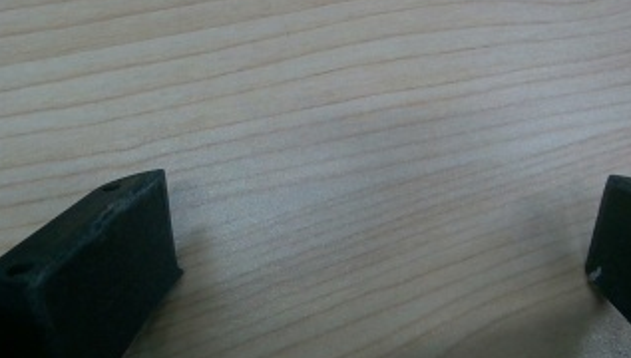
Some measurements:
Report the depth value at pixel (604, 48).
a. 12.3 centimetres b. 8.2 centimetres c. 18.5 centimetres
a. 12.3 centimetres
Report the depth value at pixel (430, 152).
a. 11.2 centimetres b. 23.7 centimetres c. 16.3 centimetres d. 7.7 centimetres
a. 11.2 centimetres
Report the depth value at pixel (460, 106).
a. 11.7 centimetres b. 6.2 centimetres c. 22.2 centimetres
a. 11.7 centimetres
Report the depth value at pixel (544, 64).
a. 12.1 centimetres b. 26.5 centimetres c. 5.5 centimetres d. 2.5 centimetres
a. 12.1 centimetres
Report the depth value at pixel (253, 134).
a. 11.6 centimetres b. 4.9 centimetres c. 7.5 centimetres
a. 11.6 centimetres
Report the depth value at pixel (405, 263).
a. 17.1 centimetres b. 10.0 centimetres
b. 10.0 centimetres
